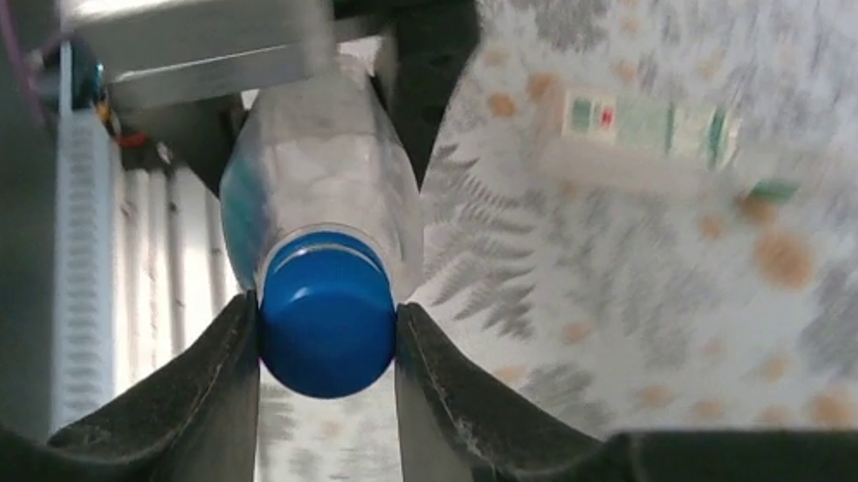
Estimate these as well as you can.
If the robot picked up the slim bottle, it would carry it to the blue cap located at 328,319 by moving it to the left in the frame.
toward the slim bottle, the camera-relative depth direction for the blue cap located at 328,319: farther
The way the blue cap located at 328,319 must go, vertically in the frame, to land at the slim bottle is up.
